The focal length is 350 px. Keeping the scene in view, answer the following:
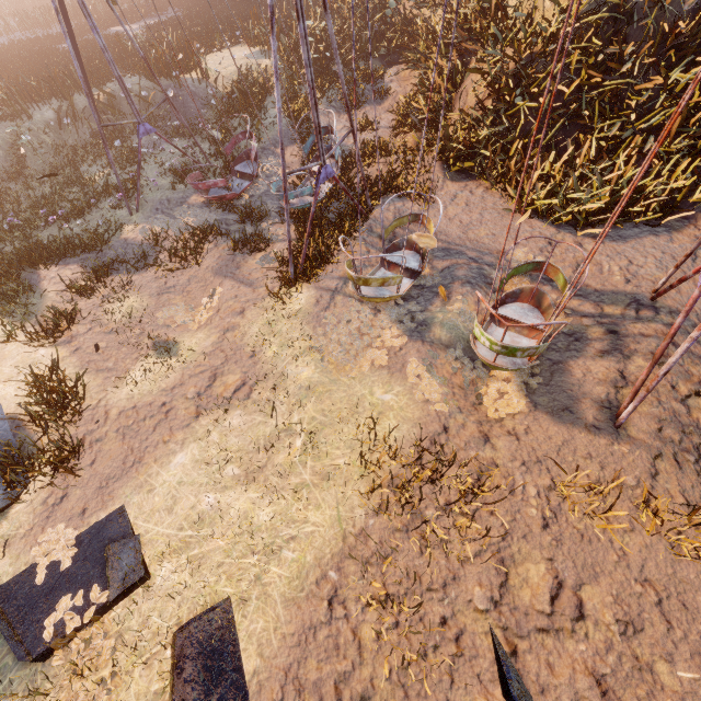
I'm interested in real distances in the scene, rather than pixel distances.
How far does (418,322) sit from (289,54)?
14027 millimetres

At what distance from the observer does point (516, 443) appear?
495 centimetres

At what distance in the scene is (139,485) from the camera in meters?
4.99

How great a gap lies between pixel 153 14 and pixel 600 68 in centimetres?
3172

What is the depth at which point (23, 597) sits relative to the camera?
13.9 feet

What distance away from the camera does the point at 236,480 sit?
4.91 metres

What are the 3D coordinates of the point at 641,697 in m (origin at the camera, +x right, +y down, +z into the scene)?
(2.72, 3.24, 3.27)

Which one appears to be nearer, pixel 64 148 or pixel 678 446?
pixel 678 446

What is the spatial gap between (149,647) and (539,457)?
5172mm

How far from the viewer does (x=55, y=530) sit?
4.67 meters

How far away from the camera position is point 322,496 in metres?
4.66

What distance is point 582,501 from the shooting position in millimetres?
4180

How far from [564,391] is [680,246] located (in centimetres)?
445

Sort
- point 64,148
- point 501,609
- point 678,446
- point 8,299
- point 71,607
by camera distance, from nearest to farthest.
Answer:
point 501,609 < point 71,607 < point 678,446 < point 8,299 < point 64,148

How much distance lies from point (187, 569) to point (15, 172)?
15.7m

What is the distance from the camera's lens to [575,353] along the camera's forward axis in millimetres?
5953

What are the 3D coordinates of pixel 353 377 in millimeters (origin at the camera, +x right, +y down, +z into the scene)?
(48, 470, 6141)

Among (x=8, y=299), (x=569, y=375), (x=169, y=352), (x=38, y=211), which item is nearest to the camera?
(x=569, y=375)

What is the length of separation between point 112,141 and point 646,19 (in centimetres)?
1589

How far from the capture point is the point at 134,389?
6082mm

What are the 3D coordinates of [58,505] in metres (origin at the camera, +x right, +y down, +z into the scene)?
(-4.10, 2.18, 4.92)

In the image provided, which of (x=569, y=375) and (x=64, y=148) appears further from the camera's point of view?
(x=64, y=148)

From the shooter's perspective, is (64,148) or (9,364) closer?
(9,364)
